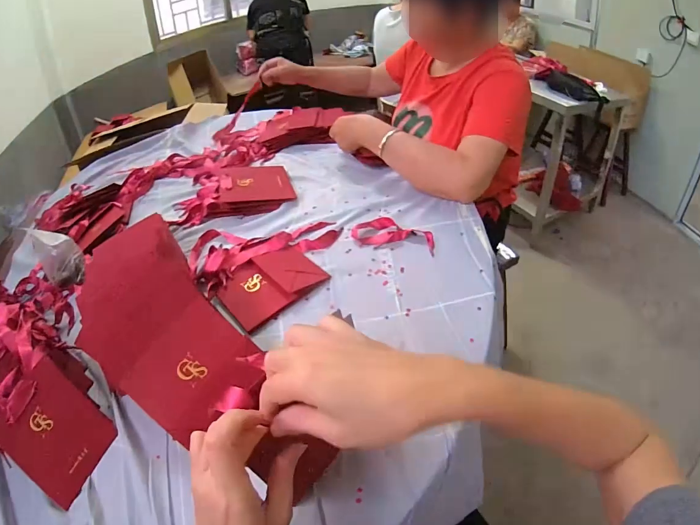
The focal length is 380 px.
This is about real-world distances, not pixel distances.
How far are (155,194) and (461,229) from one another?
2.281ft

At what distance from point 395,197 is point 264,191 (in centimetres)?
24.2

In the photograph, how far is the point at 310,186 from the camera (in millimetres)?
722

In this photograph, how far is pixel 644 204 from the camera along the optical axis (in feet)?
7.33

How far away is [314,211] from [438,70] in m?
0.44

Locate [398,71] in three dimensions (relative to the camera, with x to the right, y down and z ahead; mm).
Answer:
(117, -504, 893)

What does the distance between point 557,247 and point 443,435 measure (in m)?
1.70

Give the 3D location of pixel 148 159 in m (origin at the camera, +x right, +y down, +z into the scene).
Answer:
(-0.617, -0.325, 1.007)

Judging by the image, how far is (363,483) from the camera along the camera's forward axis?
31.2 centimetres

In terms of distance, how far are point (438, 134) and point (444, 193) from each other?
21.8 cm

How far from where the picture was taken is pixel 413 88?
83.4cm

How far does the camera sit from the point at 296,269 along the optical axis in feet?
1.75

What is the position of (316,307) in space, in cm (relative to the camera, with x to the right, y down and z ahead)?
(-4.4, 5.8, 49.2)

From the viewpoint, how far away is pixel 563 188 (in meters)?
2.01

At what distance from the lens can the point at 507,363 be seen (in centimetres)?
115.7

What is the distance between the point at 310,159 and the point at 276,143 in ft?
0.39

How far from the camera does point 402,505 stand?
29.1 centimetres

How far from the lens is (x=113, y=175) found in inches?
37.95
